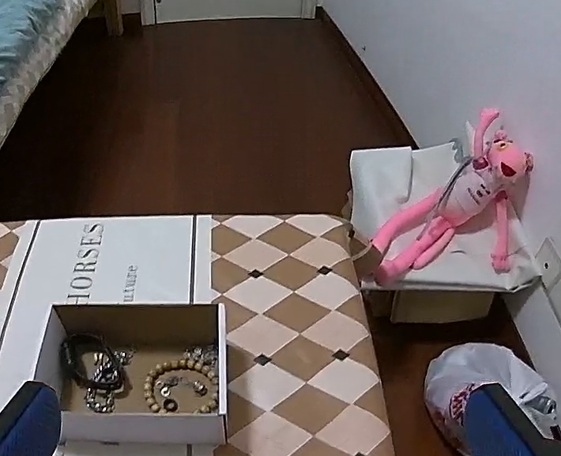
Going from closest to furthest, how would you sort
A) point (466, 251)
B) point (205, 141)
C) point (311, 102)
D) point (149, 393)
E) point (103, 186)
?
point (149, 393), point (466, 251), point (103, 186), point (205, 141), point (311, 102)

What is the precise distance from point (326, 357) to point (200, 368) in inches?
5.32

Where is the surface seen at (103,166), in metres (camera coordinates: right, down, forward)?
(-0.567, -0.201, 1.488)

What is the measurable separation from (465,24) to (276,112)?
837 millimetres

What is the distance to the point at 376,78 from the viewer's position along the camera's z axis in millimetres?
1809

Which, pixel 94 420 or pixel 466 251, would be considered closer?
pixel 94 420

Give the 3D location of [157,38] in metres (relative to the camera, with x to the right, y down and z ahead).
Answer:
(-0.610, -0.962, 2.279)

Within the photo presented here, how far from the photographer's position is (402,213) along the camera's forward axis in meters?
1.034

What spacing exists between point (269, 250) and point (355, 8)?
1.670 metres

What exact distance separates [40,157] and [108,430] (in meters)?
1.362

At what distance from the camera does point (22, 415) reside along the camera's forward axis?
3.43 inches

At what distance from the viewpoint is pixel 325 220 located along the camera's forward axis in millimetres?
670

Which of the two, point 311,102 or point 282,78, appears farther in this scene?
point 282,78

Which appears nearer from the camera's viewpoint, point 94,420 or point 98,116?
point 94,420

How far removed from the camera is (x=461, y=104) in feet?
3.835

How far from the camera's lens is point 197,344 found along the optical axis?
50.9 centimetres

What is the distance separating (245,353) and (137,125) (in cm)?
134.7

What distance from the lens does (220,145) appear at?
1588 millimetres

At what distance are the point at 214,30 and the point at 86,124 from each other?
101.8 cm

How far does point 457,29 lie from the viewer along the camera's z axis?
3.705 ft

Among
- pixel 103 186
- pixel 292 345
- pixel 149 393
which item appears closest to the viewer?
pixel 149 393

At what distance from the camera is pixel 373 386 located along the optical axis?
486 millimetres

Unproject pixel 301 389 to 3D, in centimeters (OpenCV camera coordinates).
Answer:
(2.2, 16.5, 48.1)
